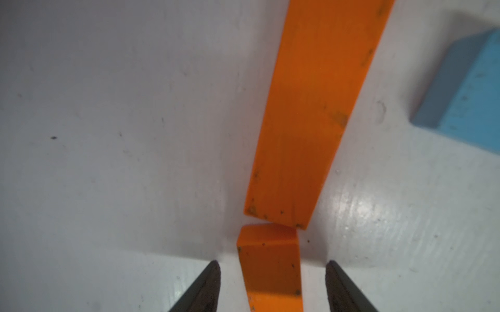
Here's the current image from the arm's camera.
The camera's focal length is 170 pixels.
Which way should I jog the tool to line it up with the blue block at column 459, row 111, left or right?
right
Is the orange block at column 332, row 31 left or right of the gripper, and by how much, in mm? Use signs: + is right.
+20
How should the TCP move vertically in its camera image, up or down, to point straight at the orange block at column 332, row 31?
up
In the image seen by the wrist camera, must the arm shift upward or downward to aim at the blue block at column 459, row 111?
up
